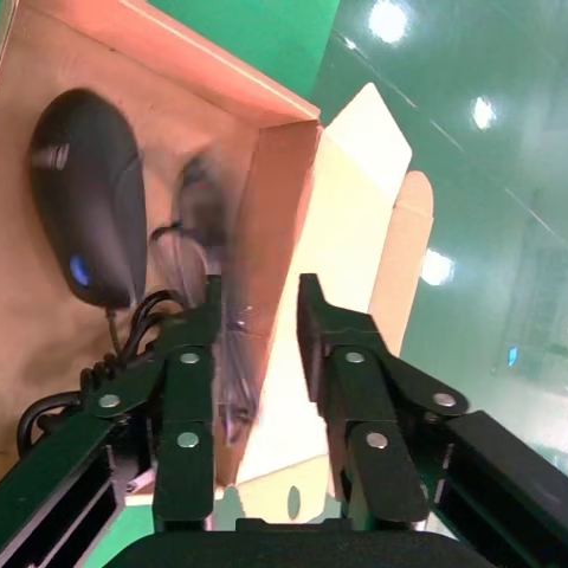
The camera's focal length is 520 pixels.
If this photo were printed and then turned round through a half circle, which side would the mouse @ <85, 170> be on, right or left? Return JSON. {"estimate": "right"}
Taking max over x of the image's centre point and the mouse @ <85, 170>, which would be picked, the centre or the object? Return JSON. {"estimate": "the centre"}
